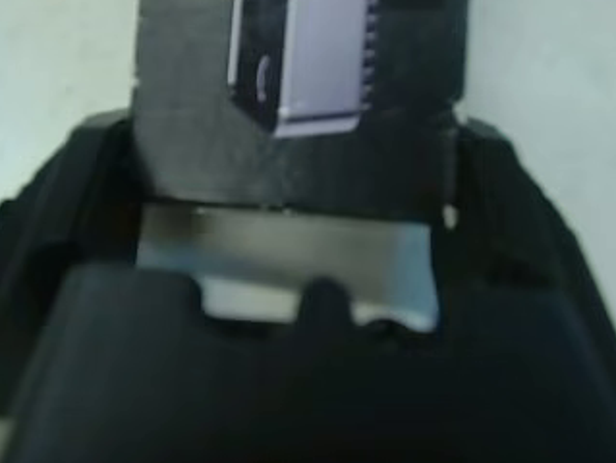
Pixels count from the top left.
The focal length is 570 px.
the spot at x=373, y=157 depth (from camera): 4 inches
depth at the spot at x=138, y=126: 4 inches
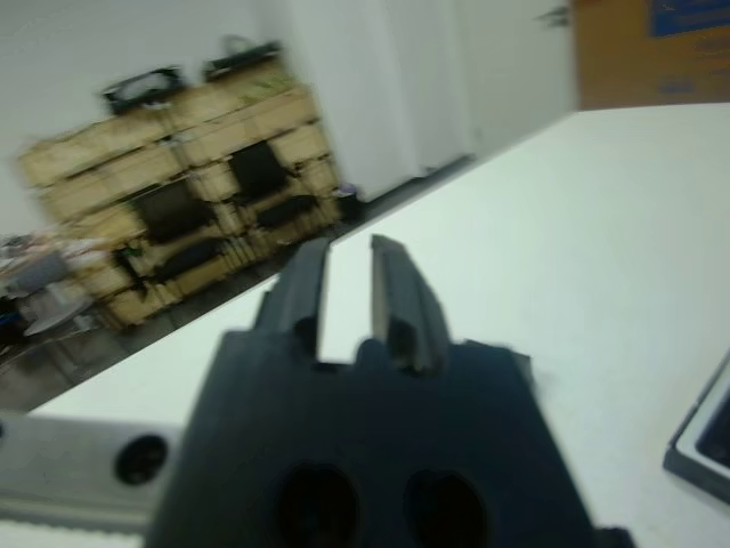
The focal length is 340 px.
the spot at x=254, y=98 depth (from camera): 102 inches
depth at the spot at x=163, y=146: 99 inches
